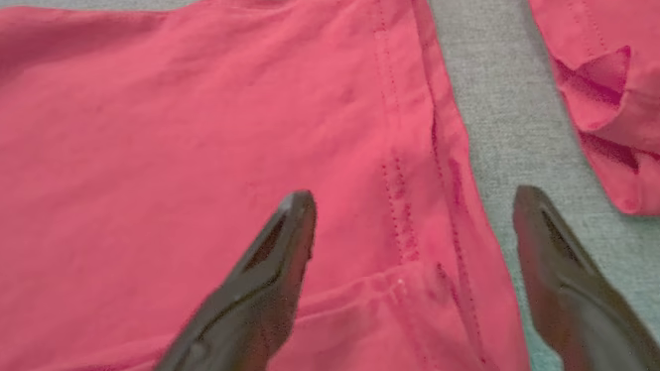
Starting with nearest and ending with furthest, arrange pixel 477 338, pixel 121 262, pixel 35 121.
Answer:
pixel 477 338 < pixel 121 262 < pixel 35 121

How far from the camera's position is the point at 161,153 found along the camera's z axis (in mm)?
178

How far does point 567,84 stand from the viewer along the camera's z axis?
15.7cm

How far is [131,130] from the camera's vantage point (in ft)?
0.61

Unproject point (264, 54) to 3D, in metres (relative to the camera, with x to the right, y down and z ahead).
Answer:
(-0.026, -0.052, 0.199)

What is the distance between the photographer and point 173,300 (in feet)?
0.48

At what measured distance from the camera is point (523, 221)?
9.3cm

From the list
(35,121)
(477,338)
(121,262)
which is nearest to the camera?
(477,338)

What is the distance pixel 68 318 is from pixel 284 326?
0.09 m

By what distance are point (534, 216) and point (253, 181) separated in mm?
98

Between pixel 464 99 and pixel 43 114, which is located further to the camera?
pixel 43 114

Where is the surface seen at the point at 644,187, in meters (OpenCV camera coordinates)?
(0.089, 0.001, 0.128)

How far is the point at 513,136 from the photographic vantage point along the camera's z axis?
15.6 cm

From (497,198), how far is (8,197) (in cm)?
16.1

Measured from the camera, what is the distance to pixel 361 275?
14.0 centimetres

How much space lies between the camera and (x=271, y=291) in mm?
85

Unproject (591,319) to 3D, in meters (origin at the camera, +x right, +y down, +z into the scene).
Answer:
(0.039, 0.020, 0.069)

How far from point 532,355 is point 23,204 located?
16.6 centimetres

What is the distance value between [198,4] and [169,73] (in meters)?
0.04

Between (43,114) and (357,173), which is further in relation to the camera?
(43,114)

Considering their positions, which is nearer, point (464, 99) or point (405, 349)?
point (405, 349)

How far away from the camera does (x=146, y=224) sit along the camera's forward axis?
0.16 meters

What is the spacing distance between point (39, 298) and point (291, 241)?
0.10m
